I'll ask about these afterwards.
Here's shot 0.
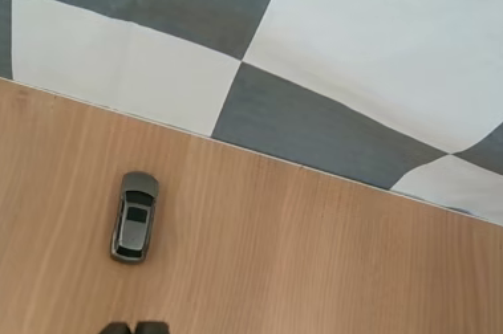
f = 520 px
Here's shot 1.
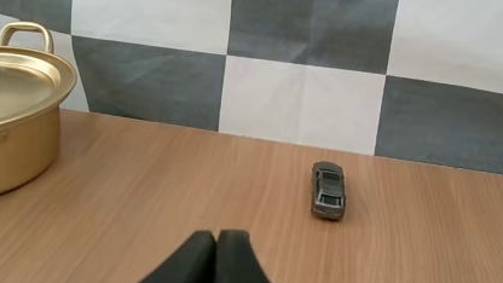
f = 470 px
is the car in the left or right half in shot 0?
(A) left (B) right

(A) left

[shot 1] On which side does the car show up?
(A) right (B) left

(A) right

